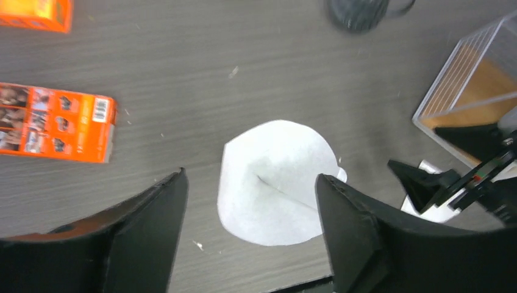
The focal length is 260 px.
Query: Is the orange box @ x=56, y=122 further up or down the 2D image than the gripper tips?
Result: Up
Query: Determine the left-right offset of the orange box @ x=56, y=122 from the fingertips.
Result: Left 29.6 cm
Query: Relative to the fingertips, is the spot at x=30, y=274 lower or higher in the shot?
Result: Lower
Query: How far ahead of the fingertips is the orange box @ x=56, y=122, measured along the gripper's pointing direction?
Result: 19.5 cm
